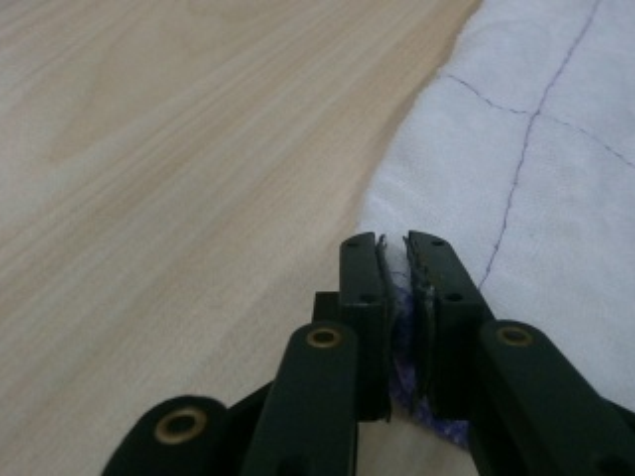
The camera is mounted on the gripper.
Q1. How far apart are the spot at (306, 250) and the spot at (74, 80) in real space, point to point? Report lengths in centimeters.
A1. Straight line: 9.7 centimeters.

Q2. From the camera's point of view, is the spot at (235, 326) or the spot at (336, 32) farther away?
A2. The spot at (336, 32).

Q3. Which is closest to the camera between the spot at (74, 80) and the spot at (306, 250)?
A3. I'd say the spot at (306, 250).

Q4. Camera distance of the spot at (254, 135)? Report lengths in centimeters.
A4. 13.7 centimeters.

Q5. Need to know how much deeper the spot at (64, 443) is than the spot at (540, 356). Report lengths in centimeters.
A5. About 3.8 centimeters further away.

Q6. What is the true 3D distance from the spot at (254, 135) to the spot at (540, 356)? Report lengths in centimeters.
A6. The distance is about 10.5 centimeters.

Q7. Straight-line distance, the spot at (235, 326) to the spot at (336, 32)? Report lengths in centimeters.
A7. roughly 11.2 centimeters

